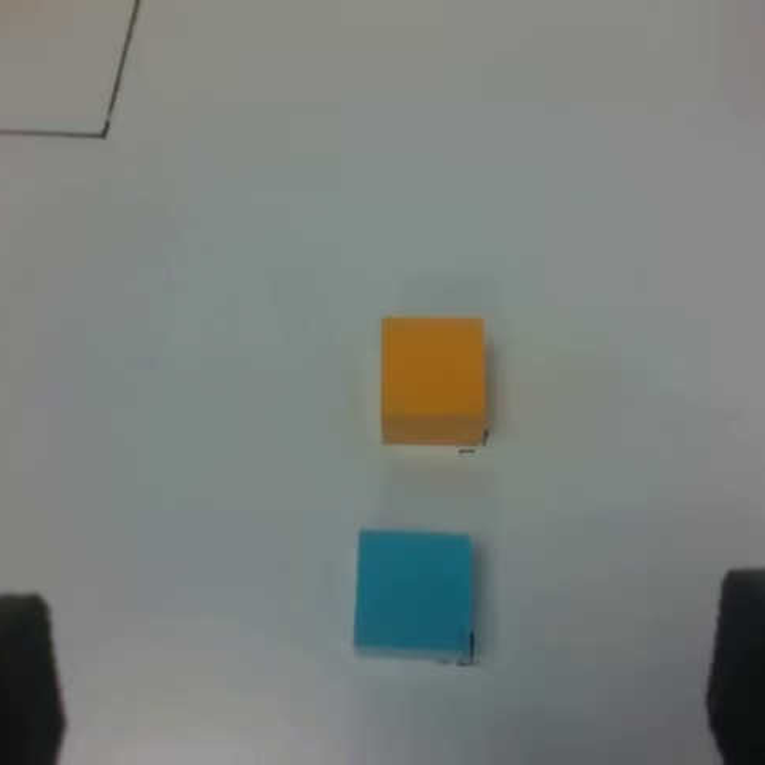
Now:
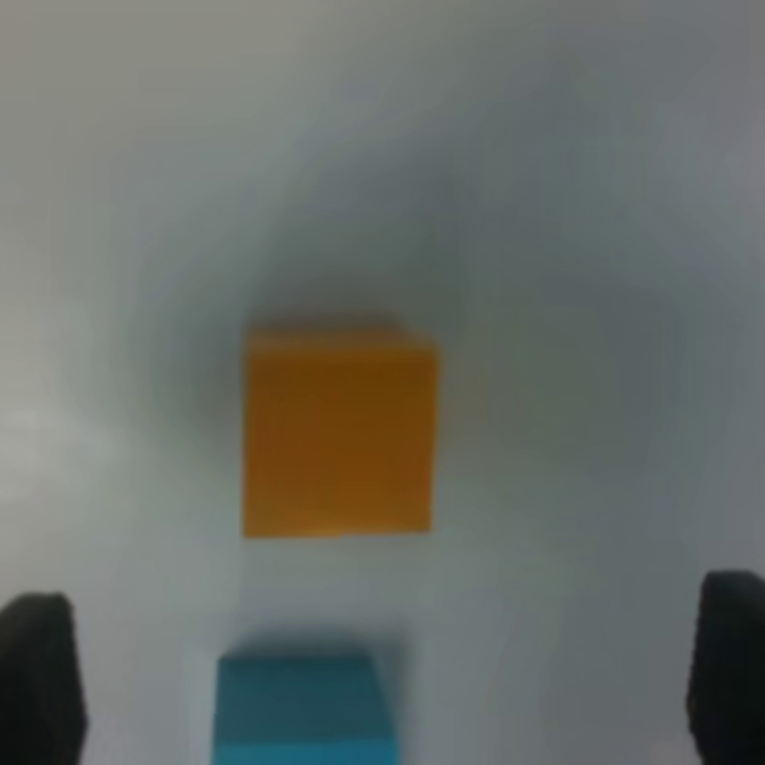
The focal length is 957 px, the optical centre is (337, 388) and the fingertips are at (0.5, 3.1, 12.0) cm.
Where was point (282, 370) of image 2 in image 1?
[399, 320]
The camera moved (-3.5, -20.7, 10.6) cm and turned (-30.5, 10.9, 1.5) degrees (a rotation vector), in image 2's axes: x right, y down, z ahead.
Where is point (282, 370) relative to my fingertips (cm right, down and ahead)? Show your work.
Match in image 1: (399, 320)
Lens distortion: small
Without the rotation = (399, 320) rotated by (30.5, -10.9, -1.5) degrees = (195, -275)
Shift in y = -275 - 370 = -645 px
Pixels from centre = -275 - 388 = -663 px
Depth = (focal length * move down - pixels from centre * move ahead) / shift = (957 * (-20.7) - (-663) * 10.6) / (-645) = (-19809.9 - (-7027.8)) / (-645) = -12782.1 / (-645) = 19.8 cm
Right of the camera = (x - centre x) * depth / focal length = (282 - 337) * 19.8 / 957 = -1.1 cm
Down from the camera = (y - centre y) * depth / focal length = (370 - 388) * 19.8 / 957 = -0.4 cm
Offset = (right, down, depth) - fingertips = (-1.1, -0.4, 19.8) - (0.5, 3.1, 12.0) = (-1.6, -3.5, 7.8) cm
Would the fingertips close on that exact spot? no
